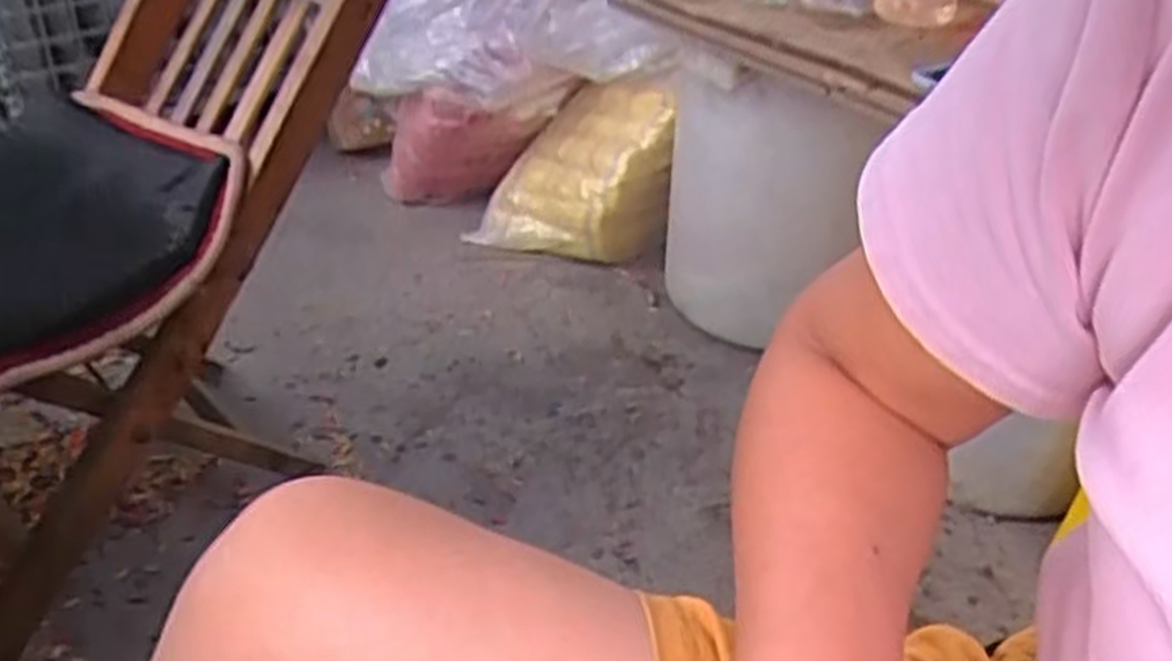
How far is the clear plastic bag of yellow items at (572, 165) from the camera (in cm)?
161.2
